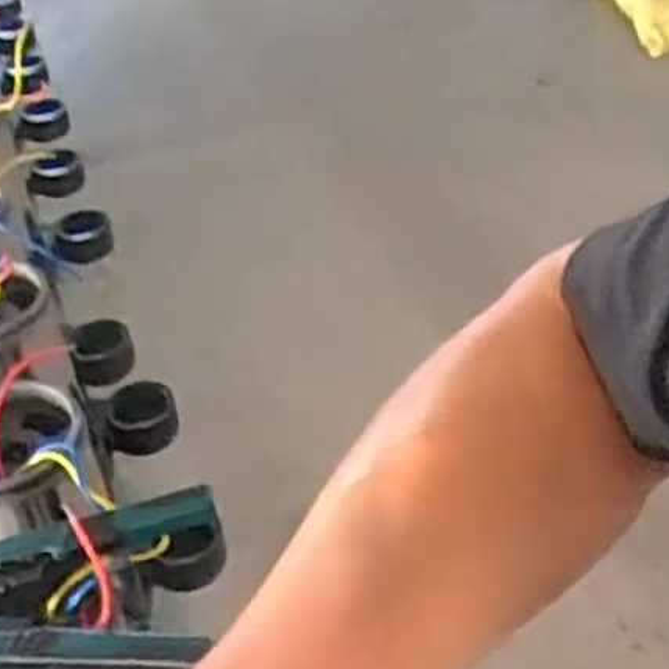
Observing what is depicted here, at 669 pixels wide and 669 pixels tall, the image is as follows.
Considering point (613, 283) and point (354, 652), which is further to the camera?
point (613, 283)

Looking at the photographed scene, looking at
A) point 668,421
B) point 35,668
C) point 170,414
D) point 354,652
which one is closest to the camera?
point 354,652

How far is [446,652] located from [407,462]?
0.063 meters

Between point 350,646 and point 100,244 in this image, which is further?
point 100,244

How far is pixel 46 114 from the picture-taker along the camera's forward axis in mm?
1252

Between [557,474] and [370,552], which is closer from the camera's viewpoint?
[370,552]

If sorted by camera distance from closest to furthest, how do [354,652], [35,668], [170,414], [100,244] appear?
[354,652] → [35,668] → [170,414] → [100,244]

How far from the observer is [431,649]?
0.349 meters

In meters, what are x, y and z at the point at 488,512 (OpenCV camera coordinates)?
(0.053, 0.061, 0.368)

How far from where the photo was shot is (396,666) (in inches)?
13.23

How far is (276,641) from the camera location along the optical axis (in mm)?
327

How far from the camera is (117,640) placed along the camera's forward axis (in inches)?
18.87

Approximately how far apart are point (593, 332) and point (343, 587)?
0.416 feet

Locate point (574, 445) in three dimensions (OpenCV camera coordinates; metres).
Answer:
(0.086, 0.040, 0.387)

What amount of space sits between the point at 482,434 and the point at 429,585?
5.5cm

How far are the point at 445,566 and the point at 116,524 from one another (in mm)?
222

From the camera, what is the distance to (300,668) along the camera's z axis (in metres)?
0.318

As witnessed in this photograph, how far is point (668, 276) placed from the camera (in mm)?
352

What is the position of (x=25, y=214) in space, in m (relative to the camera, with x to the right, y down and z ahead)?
(-0.306, -0.119, 1.030)

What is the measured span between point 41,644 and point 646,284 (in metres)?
0.310

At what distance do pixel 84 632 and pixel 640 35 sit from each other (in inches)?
103.55

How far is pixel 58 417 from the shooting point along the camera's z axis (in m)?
0.656

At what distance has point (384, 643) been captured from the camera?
1.103 feet
